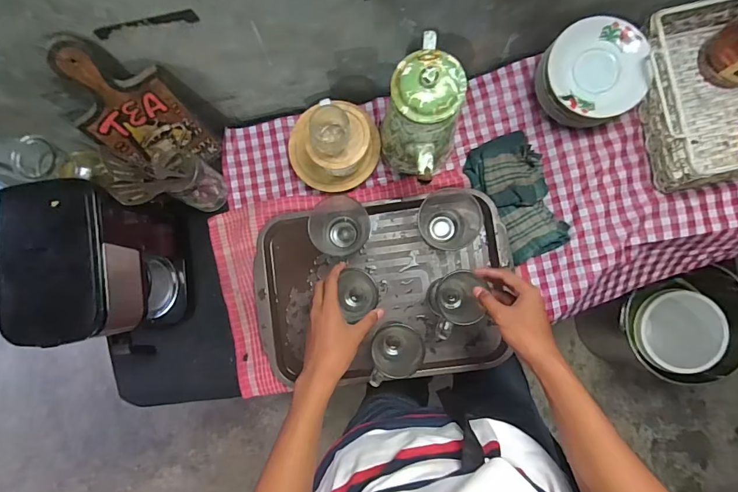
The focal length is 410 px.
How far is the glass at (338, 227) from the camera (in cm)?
66.4
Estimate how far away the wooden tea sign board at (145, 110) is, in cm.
62.0
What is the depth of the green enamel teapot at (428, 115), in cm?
60.5
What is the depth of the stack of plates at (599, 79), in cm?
64.0
